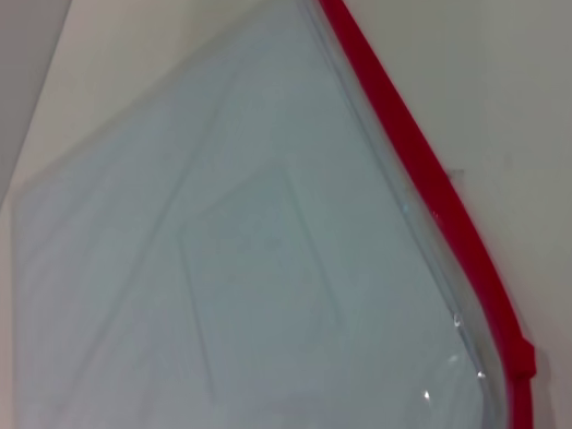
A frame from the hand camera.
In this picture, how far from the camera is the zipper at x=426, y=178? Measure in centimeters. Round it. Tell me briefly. 24 centimeters, roughly.
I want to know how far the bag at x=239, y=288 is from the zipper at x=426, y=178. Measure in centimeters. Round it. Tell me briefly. I get 9 centimeters.
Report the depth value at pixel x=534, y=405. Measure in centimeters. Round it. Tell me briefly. I'd say 19 centimeters.
